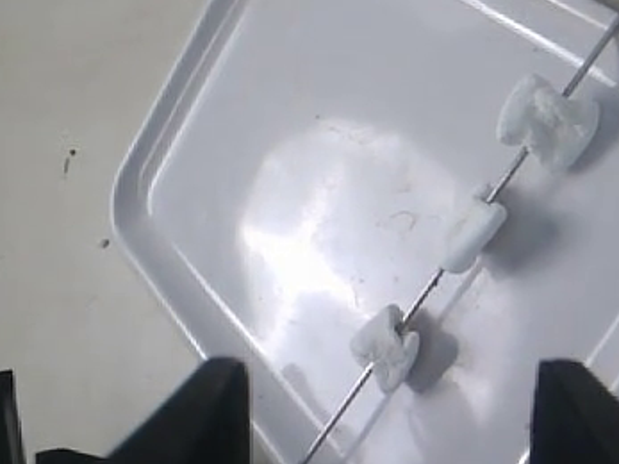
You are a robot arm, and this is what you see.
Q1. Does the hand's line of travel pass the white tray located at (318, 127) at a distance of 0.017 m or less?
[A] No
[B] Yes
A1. A

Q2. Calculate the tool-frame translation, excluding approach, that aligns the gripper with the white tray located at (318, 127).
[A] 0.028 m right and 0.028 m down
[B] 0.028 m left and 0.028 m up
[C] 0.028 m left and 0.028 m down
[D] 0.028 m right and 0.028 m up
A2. C

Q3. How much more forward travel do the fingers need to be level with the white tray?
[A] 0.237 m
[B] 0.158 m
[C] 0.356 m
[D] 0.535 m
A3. A

